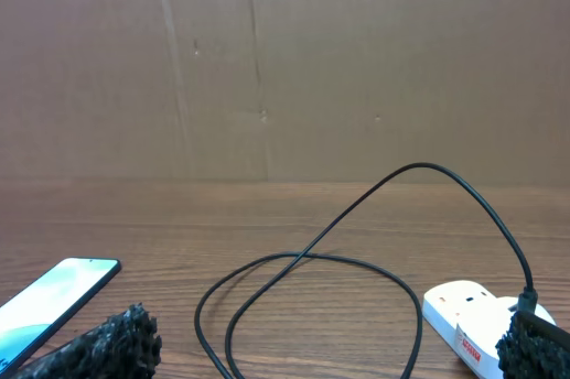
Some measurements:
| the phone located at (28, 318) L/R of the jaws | Left. |
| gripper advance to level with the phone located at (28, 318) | 18.6 cm. |
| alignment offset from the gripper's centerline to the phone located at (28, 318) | Left 29.6 cm, down 17.6 cm. |
